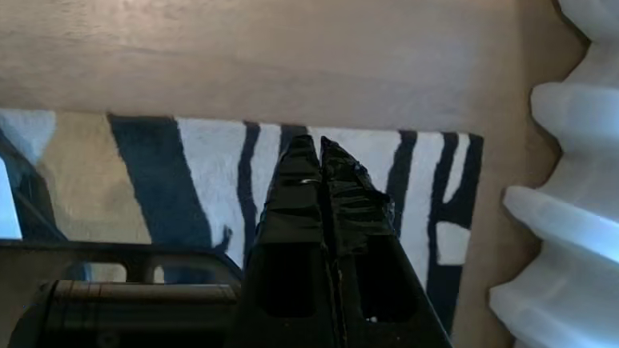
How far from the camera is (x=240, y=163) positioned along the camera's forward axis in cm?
71.5

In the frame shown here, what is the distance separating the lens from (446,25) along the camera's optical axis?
84.0cm

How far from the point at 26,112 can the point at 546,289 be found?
31.58 inches

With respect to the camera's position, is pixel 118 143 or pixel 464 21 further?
pixel 464 21

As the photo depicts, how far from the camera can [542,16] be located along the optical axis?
896mm

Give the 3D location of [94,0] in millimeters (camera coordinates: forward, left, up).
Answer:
(668, 289, 232)

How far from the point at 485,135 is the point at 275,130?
13.55 inches

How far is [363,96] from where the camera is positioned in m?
0.760

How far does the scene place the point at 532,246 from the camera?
34.98 inches

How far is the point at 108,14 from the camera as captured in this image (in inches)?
26.53

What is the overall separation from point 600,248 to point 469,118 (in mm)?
262

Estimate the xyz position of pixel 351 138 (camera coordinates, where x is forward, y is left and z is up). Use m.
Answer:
(0.764, -0.060, 0.052)

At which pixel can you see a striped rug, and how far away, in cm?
(203, 169), 70.0 cm

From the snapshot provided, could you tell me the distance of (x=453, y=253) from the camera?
838 mm

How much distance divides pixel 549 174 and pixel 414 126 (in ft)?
0.869

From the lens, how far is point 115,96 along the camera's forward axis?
656 millimetres
